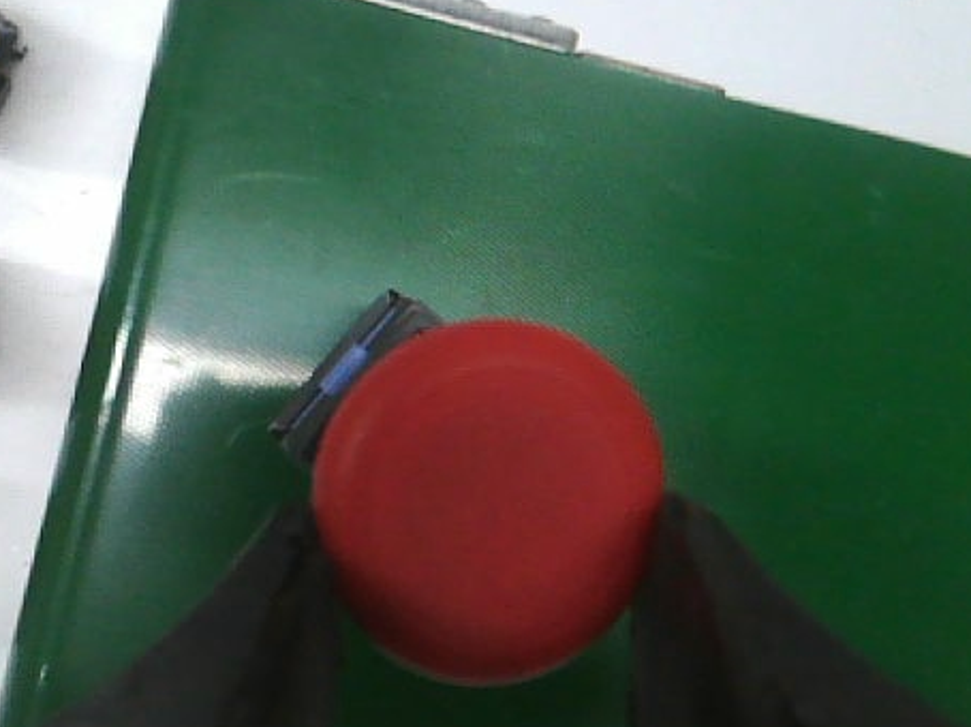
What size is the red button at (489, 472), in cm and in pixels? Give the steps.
Physical size ≈ 4.2 cm
Edges: (438, 677), (527, 322)
Size in the image = sqrt((527 - 438)^2 + (677 - 322)^2) = 366 px
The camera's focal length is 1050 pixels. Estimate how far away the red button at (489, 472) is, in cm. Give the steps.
Distance from the camera = focal length * physical size / size in the image = 1050 * 4.2 / 366 = 12.0 cm
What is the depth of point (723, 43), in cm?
29.4
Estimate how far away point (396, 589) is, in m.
0.118
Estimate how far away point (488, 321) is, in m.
0.124
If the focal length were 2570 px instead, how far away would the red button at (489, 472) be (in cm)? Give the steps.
Distance from the camera = focal length * physical size / size in the image = 2570 * 4.2 / 366 = 29.5 cm
